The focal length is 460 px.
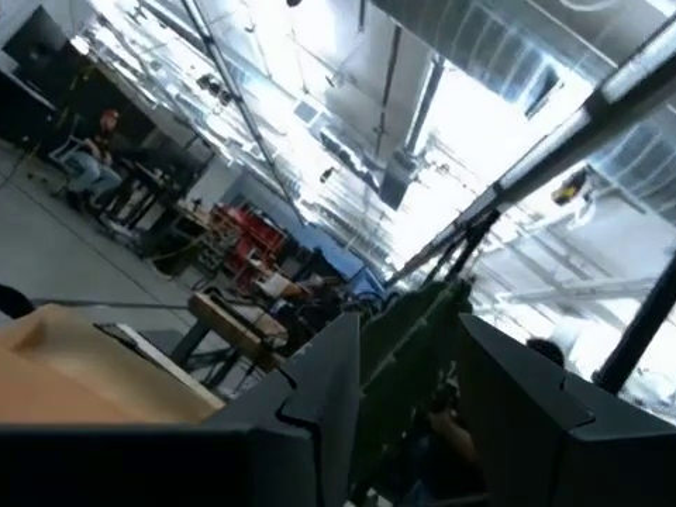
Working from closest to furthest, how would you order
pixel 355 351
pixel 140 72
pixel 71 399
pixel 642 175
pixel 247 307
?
1. pixel 355 351
2. pixel 71 399
3. pixel 247 307
4. pixel 642 175
5. pixel 140 72

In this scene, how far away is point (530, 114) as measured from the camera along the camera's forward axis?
8.730ft

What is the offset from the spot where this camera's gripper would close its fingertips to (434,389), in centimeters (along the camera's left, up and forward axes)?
(-4.9, -7.6, 20.8)

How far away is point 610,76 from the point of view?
1.633 meters

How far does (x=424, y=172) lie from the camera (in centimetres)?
486.0

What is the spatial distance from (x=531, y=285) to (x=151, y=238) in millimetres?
4514

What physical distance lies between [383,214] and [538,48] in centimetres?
332.1

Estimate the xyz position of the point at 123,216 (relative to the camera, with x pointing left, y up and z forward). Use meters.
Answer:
(2.561, 0.447, 5.666)

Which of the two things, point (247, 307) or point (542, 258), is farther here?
point (542, 258)

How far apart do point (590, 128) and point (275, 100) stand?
171.90 inches

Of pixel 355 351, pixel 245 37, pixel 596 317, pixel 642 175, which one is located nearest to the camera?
pixel 355 351

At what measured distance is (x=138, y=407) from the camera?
2.168ft

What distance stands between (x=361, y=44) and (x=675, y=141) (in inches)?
104.49

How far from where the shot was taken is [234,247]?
18.582ft

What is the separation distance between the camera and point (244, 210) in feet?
18.790

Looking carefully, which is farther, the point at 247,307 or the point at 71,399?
the point at 247,307

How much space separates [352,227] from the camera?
5.589 m

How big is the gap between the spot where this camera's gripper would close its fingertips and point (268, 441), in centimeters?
7.5

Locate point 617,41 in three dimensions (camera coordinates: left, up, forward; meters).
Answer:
(-1.377, 1.046, 2.136)

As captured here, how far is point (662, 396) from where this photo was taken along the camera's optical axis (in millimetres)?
4390

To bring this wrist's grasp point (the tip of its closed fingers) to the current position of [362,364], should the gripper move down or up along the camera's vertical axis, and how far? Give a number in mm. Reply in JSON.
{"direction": "down", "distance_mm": 58}

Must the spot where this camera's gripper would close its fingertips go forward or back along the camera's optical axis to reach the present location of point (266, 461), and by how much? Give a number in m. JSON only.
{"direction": "back", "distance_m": 0.071}

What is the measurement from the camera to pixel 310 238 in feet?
18.560

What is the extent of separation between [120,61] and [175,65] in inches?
23.49

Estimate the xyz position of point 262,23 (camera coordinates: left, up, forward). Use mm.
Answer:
(758, 2343, 4711)

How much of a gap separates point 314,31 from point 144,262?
10.762 ft

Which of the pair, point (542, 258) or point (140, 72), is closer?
point (542, 258)
